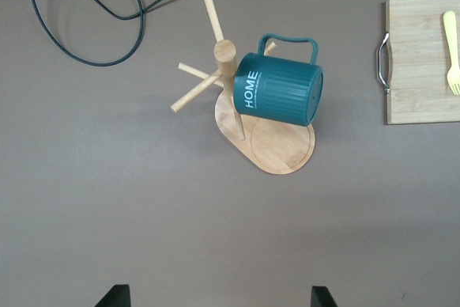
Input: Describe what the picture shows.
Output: A teal mug hangs on a wooden mug stand on a grey surface, with a dark cable at the upper left and a fork on a wooden board at the upper right.
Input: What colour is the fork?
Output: Pale yellow
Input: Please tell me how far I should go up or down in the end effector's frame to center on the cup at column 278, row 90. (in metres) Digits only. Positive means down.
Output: -0.161
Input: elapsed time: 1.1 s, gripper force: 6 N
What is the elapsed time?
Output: The elapsed time is 1.1 s.
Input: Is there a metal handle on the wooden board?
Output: Yes, there is.
